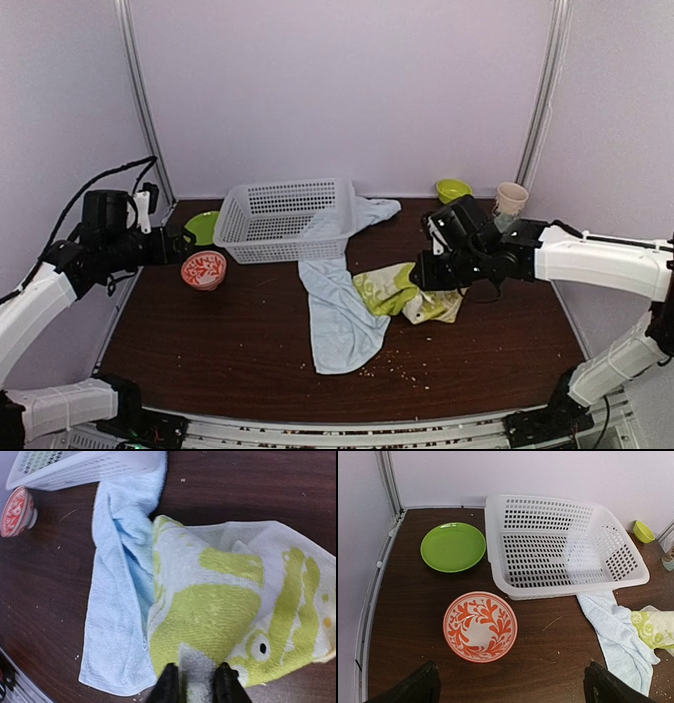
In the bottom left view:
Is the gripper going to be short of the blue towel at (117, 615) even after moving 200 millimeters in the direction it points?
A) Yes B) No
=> B
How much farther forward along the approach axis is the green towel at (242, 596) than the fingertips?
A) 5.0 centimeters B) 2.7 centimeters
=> B
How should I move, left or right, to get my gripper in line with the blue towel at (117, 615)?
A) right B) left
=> B
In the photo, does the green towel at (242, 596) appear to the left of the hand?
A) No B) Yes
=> A
